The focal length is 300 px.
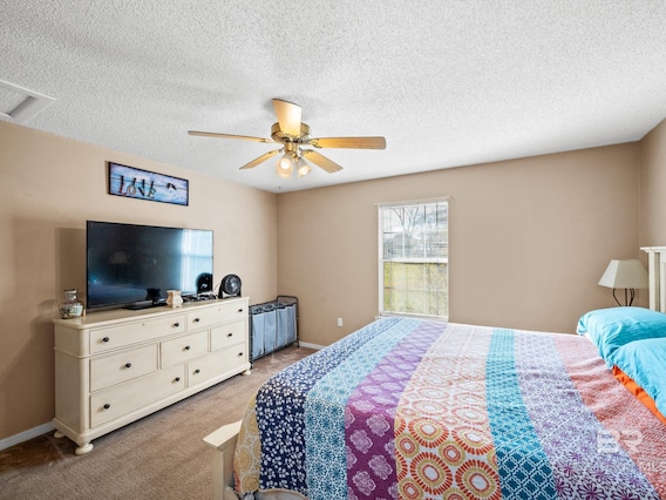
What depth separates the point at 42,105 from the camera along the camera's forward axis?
2.04 meters

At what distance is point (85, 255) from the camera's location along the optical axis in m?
2.71

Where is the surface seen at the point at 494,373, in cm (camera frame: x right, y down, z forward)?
(87, 67, 165)

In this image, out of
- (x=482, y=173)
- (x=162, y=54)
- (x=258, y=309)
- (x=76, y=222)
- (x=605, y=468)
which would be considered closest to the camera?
(x=605, y=468)

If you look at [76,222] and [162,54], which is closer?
[162,54]

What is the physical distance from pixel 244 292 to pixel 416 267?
7.97ft

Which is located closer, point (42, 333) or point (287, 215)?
point (42, 333)

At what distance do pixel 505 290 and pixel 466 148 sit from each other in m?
1.62

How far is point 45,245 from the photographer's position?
97.7 inches

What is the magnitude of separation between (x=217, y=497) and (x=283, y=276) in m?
3.55

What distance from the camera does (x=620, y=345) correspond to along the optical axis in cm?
165

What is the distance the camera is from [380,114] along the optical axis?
2.24 meters

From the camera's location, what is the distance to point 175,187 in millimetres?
3461

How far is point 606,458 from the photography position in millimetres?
988

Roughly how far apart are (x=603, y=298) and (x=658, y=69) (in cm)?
211

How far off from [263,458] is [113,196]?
281 centimetres

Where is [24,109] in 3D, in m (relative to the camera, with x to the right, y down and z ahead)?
(-2.17, -0.98, 2.09)

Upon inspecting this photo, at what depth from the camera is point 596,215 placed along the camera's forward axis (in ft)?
9.89

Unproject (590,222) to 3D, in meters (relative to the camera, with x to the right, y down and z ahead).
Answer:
(2.54, -0.27, 3.03)

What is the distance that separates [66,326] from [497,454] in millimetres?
2877

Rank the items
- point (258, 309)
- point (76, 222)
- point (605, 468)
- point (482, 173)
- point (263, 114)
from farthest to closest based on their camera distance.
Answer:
point (258, 309)
point (482, 173)
point (76, 222)
point (263, 114)
point (605, 468)

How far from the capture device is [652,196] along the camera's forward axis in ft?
8.63

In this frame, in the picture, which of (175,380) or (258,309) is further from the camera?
(258,309)
